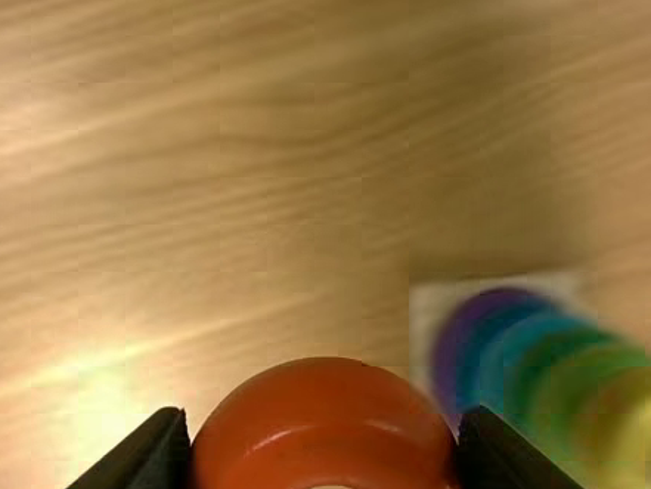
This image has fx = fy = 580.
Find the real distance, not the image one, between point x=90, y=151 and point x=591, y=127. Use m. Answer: Around 0.253 m.
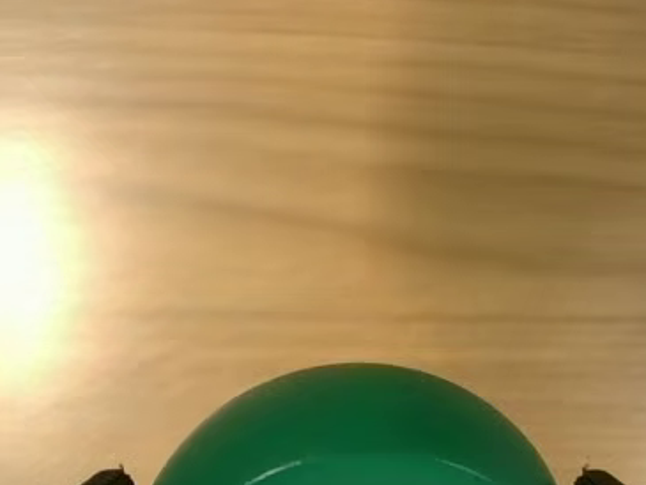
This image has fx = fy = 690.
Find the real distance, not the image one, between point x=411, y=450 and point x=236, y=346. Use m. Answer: Around 0.113 m.
